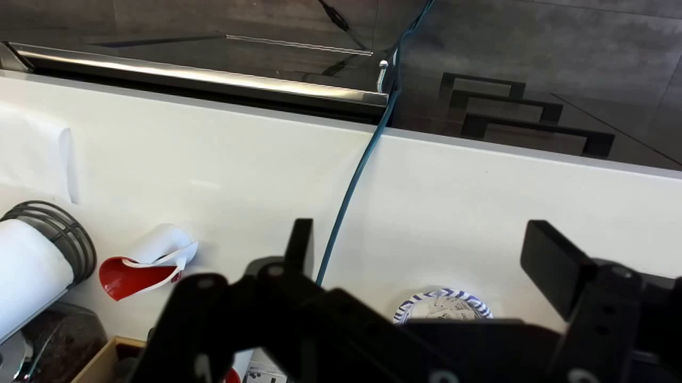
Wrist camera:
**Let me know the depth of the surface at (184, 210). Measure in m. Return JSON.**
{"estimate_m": 0.618}

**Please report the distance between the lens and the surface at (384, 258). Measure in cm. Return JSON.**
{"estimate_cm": 58.9}

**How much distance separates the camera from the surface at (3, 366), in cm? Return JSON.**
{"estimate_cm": 61.6}

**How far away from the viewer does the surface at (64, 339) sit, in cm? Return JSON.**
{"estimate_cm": 68.4}

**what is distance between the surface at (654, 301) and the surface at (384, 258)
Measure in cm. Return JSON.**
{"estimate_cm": 48.4}

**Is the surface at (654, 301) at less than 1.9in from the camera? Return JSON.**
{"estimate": false}

